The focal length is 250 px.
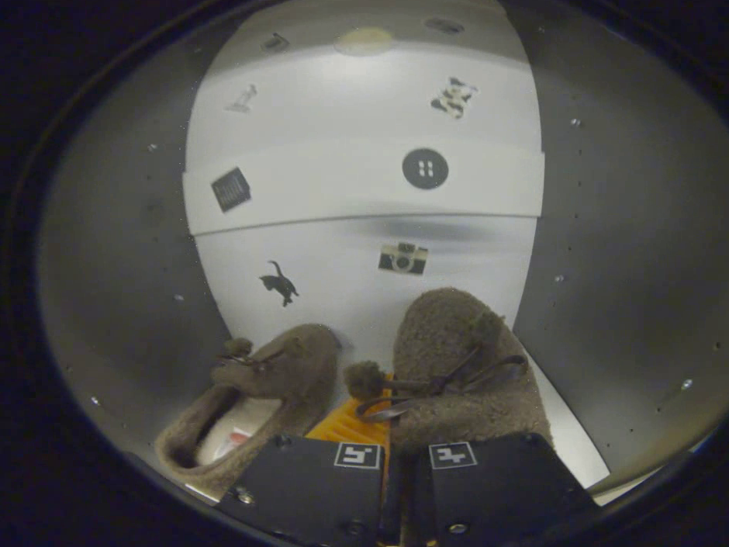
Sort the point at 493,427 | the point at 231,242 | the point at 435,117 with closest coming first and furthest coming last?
the point at 493,427 < the point at 435,117 < the point at 231,242

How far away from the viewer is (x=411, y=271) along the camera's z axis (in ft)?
0.735

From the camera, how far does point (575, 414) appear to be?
12.0 cm

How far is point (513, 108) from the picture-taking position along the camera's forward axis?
5.86 inches

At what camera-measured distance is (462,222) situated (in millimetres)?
202

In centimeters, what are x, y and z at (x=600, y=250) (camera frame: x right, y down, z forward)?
(17.2, -2.1, 12.1)

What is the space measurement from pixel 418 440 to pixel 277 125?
0.255m

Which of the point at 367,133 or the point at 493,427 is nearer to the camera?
the point at 493,427

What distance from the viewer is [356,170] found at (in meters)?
0.186

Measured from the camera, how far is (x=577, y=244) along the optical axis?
149mm

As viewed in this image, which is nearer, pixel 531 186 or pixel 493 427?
pixel 493 427

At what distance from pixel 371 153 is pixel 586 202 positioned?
181 millimetres

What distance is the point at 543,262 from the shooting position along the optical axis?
0.656 feet

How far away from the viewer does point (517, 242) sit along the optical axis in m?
0.208

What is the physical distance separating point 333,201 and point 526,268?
0.677ft

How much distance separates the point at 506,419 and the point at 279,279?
0.724 ft

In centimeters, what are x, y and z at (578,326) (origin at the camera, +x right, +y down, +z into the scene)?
(17.7, 5.2, 14.7)

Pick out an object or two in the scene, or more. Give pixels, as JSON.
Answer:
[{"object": "shoe cabinet", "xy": [636, 250]}]
